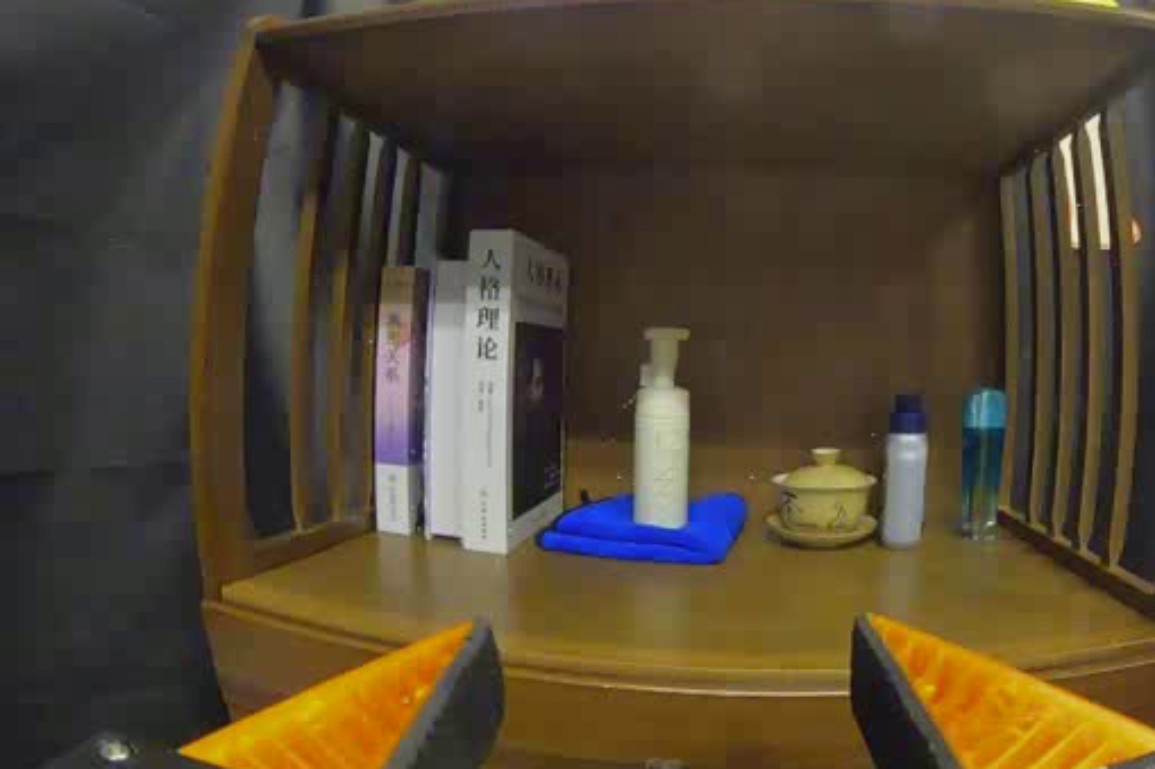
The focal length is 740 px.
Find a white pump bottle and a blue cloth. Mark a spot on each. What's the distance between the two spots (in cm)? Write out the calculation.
White pump bottle: at (659, 407), depth ~ 59.4 cm
Blue cloth: at (597, 531), depth ~ 54.4 cm
Offset in the image plane ~ 11.5 cm
Depth offset = 59.4 - 54.4 = 5.0 cm
Total distance = sqrt(offset in the image plane**2 + depth offset**2) = sqrt(11.5**2 + 5.0**2) = 12.5 cm
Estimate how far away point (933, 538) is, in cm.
57.2
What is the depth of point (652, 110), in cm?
54.3
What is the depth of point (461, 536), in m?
0.54
